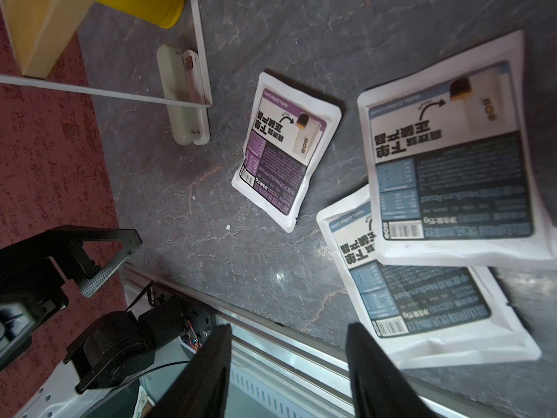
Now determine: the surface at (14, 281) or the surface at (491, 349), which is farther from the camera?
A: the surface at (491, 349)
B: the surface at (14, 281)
B
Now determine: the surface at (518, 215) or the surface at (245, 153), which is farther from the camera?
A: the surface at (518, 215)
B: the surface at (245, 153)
B
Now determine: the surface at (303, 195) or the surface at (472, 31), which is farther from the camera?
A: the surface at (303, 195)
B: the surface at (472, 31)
A
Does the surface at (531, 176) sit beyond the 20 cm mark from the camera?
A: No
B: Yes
A
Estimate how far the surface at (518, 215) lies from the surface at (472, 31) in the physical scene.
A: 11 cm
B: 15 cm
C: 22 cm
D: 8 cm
A
